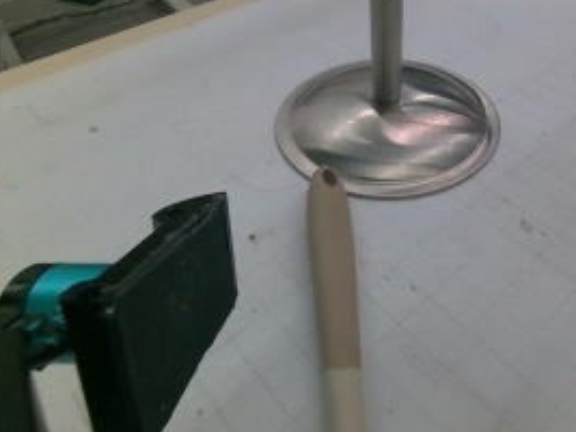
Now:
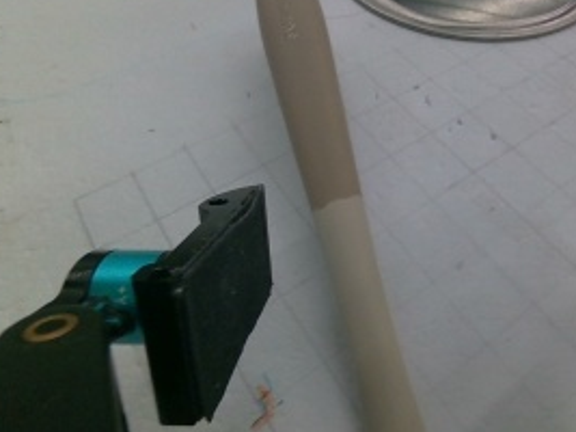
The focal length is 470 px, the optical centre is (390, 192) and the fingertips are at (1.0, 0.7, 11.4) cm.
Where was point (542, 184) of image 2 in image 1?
[453, 328]
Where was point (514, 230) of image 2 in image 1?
[432, 372]
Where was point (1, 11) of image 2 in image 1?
out of view
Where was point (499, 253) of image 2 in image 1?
[421, 395]
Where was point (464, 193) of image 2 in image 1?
[392, 344]
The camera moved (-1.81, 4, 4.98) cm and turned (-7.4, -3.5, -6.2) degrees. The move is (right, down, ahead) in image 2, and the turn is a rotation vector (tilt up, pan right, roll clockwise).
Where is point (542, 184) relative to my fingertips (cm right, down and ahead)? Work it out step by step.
In image 1: (453, 328)
Lens distortion: small
Corrected for the turn = (453, 328) rotated by (7.4, 3.5, 6.2) degrees = (469, 273)
Parallax in y = 273 − 184 = 89 px
Pixels from centre = 273 − 192 = 81 px
Depth = (focal length × move down − pixels from centre × move ahead) / parallax = (470 × 4 − 81 × 4.98) / 89 = (1880 − 403.38) / 89 = 1476.62 / 89 = 16.6 cm
Right of the camera = (x − centre x) × depth / focal length = (542 − 390) × 16.6 / 470 = 5.4 cm
Down from the camera = (y − centre y) × depth / focal length = (184 − 192) × 16.6 / 470 = -0.3 cm
From the fingertips = (right, down, depth) − fingertips = (5.4, -0.3, 16.6) − (1.0, 0.7, 11.4) = (4.4, -1.0, 5.2) cm
Between the fingers? no
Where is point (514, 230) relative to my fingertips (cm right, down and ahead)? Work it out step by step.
In image 1: (432, 372)
Lens distortion: small
Corrected for the turn = (432, 372) rotated by (7.4, 3.5, 6.2) degrees = (443, 311)
Parallax in y = 311 − 230 = 81 px
Pixels from centre = 311 − 192 = 119 px
Depth = (focal length × move down − pixels from centre × move ahead) / parallax = (470 × 4 − 119 × 4.98) / 81 = (1880 − 592.62) / 81 = 1287.38 / 81 = 15.9 cm
Right of the camera = (x − centre x) × depth / focal length = (514 − 390) × 15.9 / 470 = 4.2 cm
Down from the camera = (y − centre y) × depth / focal length = (230 − 192) × 15.9 / 470 = 1.3 cm
From the fingertips = (right, down, depth) − fingertips = (4.2, 1.3, 15.9) − (1.0, 0.7, 11.4) = (3.2, 0.6, 4.5) cm
Between the fingers? no
